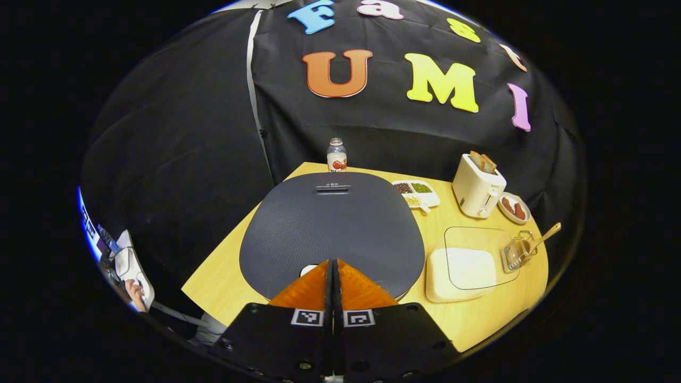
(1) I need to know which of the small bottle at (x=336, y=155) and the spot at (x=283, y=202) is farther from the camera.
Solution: The small bottle at (x=336, y=155)
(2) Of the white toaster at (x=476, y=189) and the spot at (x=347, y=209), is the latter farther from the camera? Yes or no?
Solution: No
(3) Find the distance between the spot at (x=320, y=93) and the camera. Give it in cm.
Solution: About 59.7 cm
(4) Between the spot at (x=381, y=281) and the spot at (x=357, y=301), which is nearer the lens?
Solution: The spot at (x=357, y=301)
